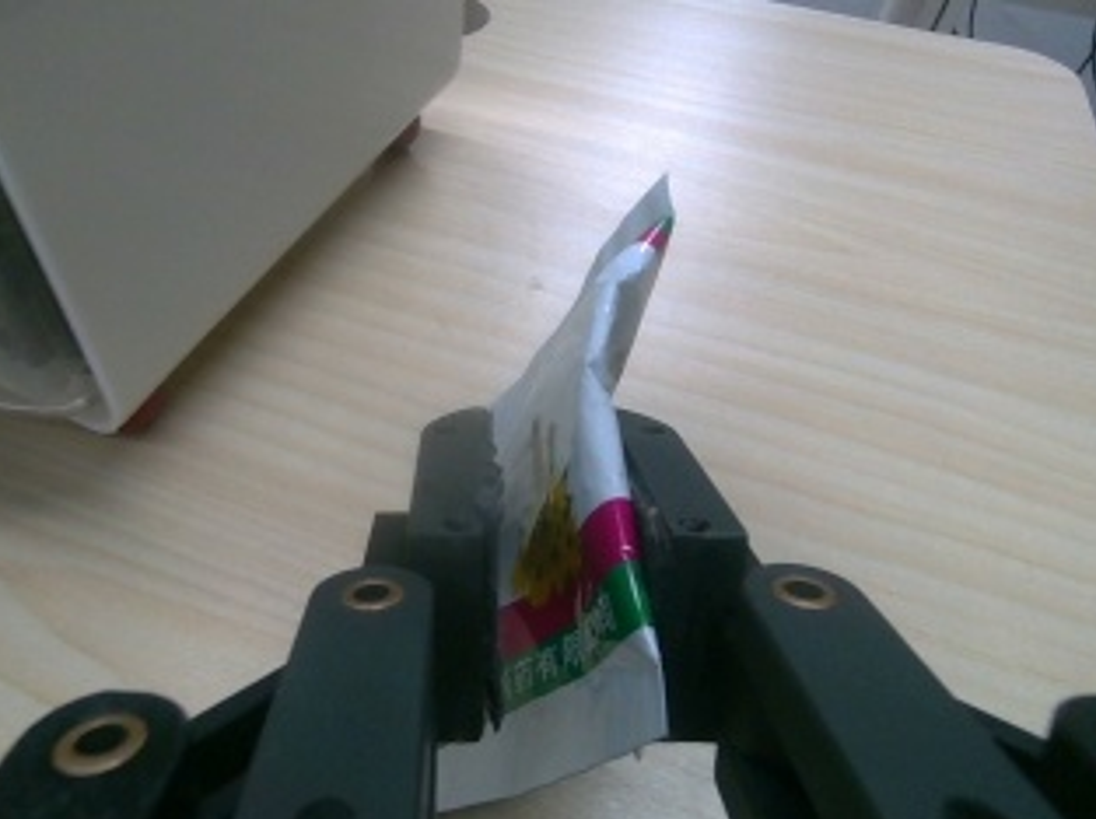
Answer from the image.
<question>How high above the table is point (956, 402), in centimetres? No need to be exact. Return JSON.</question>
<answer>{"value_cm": 0}</answer>
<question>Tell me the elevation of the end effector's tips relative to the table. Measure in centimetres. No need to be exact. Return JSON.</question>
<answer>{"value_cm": 4}</answer>
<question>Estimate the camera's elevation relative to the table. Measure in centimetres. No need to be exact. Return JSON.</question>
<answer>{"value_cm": 13}</answer>
